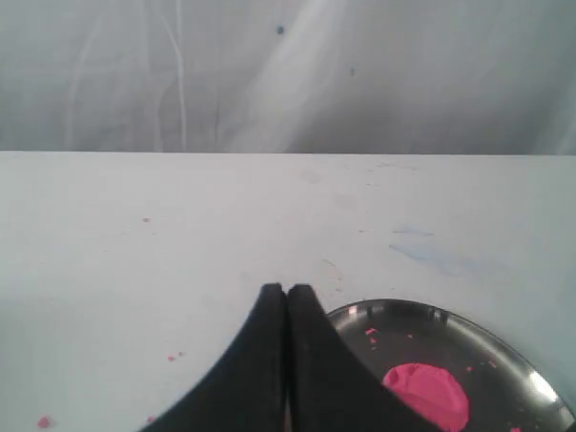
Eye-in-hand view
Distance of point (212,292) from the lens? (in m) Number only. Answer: 0.514
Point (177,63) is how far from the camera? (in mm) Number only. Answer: 723
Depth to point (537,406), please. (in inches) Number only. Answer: 16.4
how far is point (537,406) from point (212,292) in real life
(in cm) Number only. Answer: 32.1
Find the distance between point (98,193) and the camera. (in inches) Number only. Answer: 24.2
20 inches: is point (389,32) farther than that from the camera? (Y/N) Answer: Y
